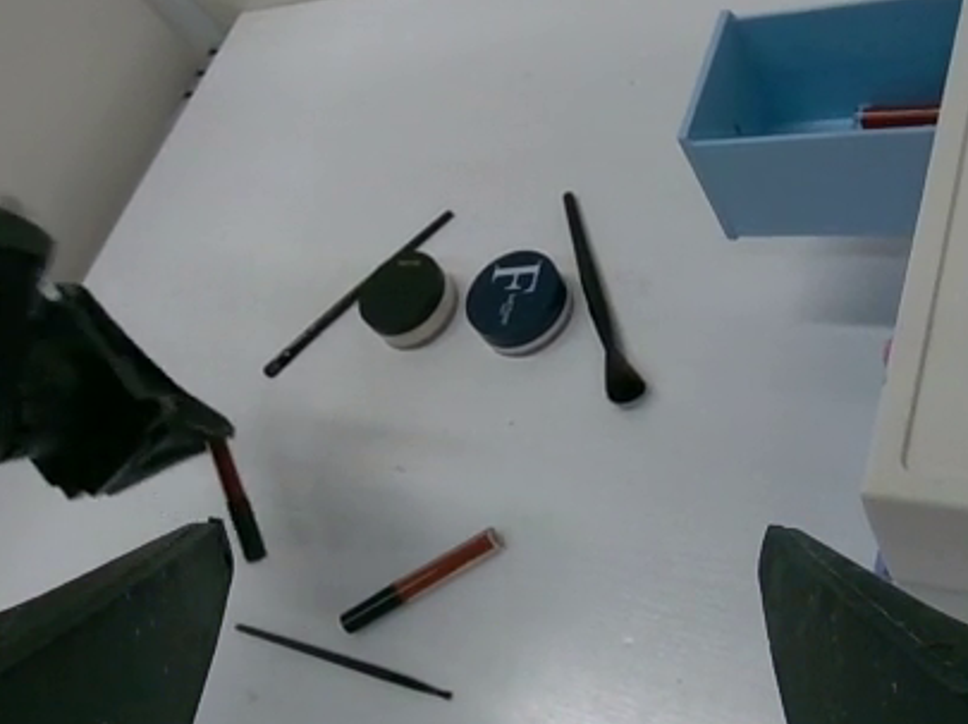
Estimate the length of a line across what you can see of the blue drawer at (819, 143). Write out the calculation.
True size ~ 9.7 cm
Edges: (819, 8), (819, 235)
Size in pixels = 235 - 8 = 227 px
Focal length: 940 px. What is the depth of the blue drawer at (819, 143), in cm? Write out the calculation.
Depth = focal length * true size / size in pixels = 940 * 9.7 / 227 = 40.2 cm
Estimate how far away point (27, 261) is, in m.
0.369
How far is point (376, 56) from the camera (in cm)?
81.0
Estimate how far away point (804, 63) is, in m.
0.428
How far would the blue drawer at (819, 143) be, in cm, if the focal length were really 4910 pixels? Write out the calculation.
Depth = focal length * true size / size in pixels = 4910 * 9.7 / 227 = 209.8 cm
